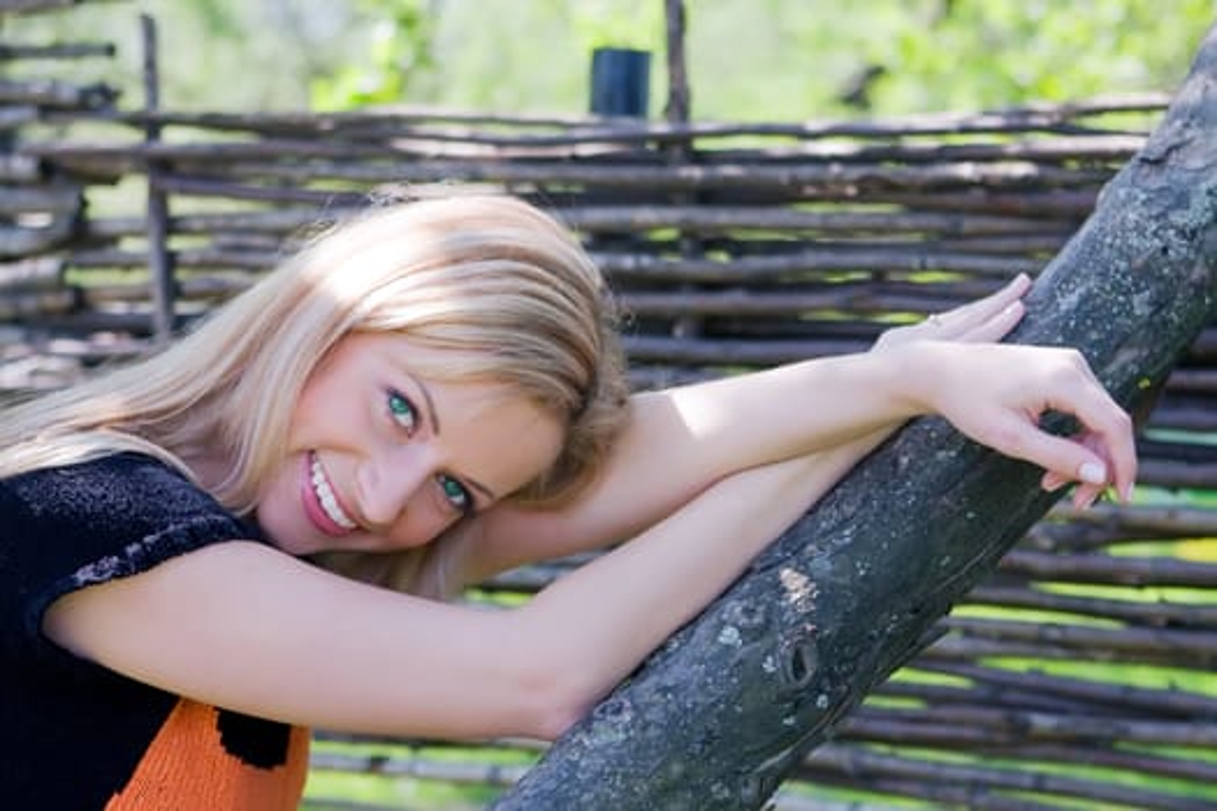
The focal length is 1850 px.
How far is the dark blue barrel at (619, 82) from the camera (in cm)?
415.6
